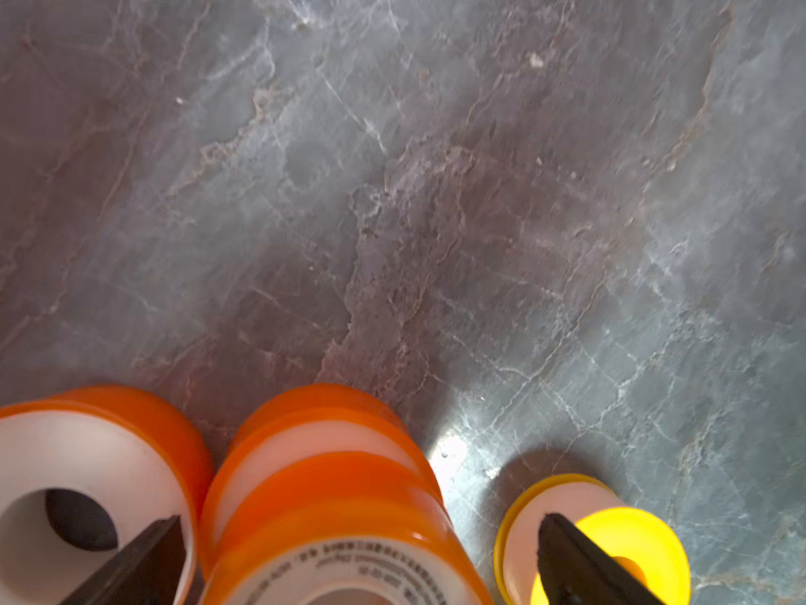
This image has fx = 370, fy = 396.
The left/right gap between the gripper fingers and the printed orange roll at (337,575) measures 0.4 cm to the left.
